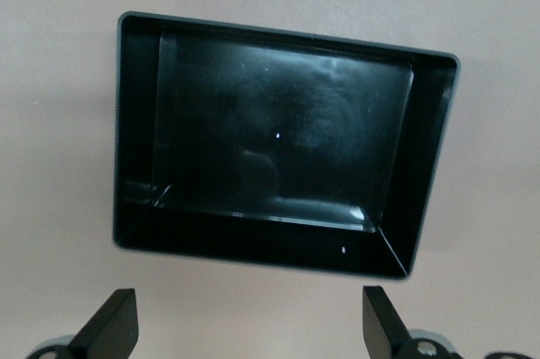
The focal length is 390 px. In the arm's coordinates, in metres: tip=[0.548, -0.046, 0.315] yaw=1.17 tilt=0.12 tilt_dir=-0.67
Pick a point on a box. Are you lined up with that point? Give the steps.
Box: pixel (283, 36)
Where the gripper would land: (272, 142)
Error right in the picture ≈ 0.015 m
Error up in the picture ≈ 0.120 m
Picture right, in the arm's axes = (cos(yaw), sin(yaw)) = (cos(1.17), sin(1.17)) = (0.390, 0.921)
Picture up, in the arm's axes = (-sin(yaw), cos(yaw)) = (-0.921, 0.390)
Move = error right × picture right + error up × picture up = 0.015 × (0.390, 0.921) + 0.120 × (-0.921, 0.390) = (-0.105, 0.061) m
Goal = tip + move = (0.548, -0.046) + (-0.105, 0.061) = (0.443, 0.015) m
Distance to move = √((-0.105)² + 0.061²) = 0.121 m
Lined up (within 0.02 m)? 0.121 ≥ 0.02, so no
